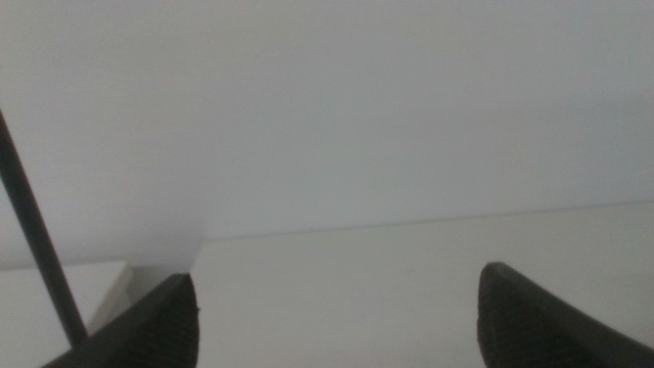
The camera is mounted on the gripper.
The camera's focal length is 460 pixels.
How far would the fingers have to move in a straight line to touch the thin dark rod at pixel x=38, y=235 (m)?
approximately 0.435 m

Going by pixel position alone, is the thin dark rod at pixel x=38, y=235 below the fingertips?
no

